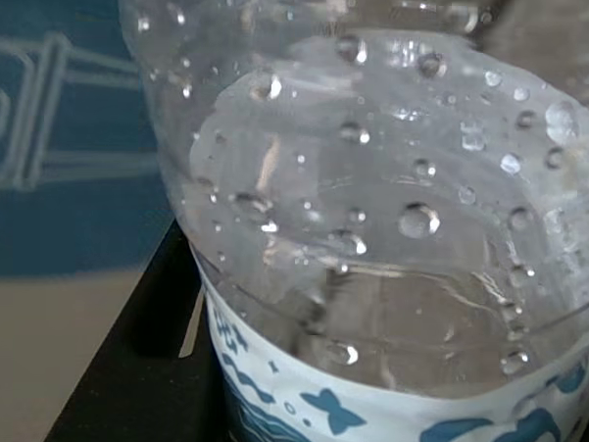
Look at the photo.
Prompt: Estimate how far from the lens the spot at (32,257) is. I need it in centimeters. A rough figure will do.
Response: 16

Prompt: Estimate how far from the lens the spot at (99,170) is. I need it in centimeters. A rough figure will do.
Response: 16

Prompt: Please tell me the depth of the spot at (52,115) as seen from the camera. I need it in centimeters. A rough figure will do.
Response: 14

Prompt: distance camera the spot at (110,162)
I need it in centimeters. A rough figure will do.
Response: 16

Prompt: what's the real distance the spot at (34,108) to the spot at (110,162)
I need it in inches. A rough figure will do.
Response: 1

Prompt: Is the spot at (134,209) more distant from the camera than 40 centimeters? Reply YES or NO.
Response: NO.

